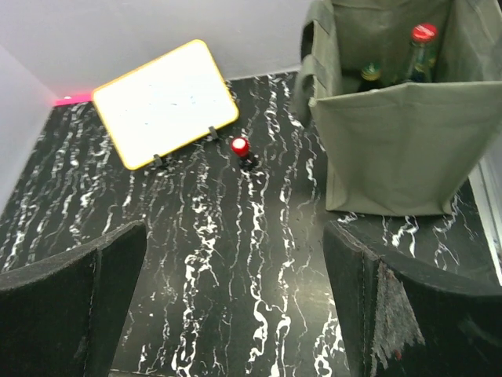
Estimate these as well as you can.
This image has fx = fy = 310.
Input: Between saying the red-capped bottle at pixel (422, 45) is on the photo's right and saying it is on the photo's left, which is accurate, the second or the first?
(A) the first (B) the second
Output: A
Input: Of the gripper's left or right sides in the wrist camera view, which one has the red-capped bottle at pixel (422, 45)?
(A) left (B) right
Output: B
